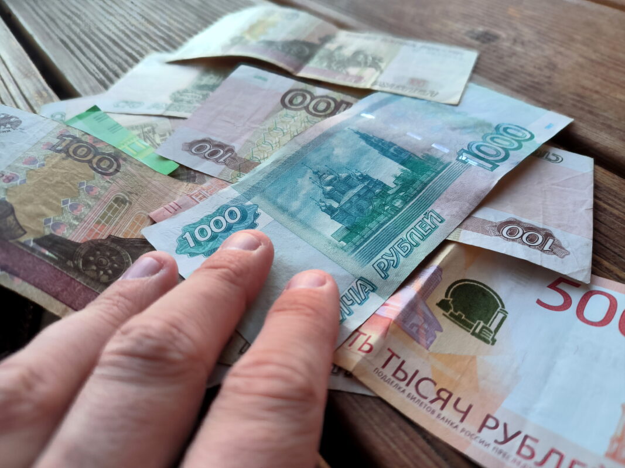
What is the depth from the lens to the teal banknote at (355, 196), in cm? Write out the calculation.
Edges: (239, 325), (570, 121)
True span across the view ≈ 14.0 cm
Span in the image = √((570 − 239)² + (325 − 121)²) = 389 px
Focal length ≈ 430 px
Distance = focal length × true span ÷ span in the image = 430 × 14.0 ÷ 389 = 15.5 cm
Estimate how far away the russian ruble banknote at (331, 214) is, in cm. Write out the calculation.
Edges: (240, 324), (571, 121)
True span across the view ≈ 14.0 cm
Span in the image = √((571 − 240)² + (324 − 121)²) = 388 px
Distance = focal length × true span ÷ span in the image = 430 × 14.0 ÷ 388 = 15.5 cm
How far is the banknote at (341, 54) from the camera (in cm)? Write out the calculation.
Edges: (203, 30), (471, 72)
True span across the view ≈ 14.0 cm
Span in the image = √((471 − 203)² + (72 − 30)²) = 271 px
Distance = focal length × true span ÷ span in the image = 430 × 14.0 ÷ 271 = 22.2 cm
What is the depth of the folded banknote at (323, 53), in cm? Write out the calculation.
Edges: (204, 29), (472, 72)
True span across the view ≈ 14.0 cm
Span in the image = √((472 − 204)² + (72 − 29)²) = 271 px
Distance = focal length × true span ÷ span in the image = 430 × 14.0 ÷ 271 = 22.2 cm
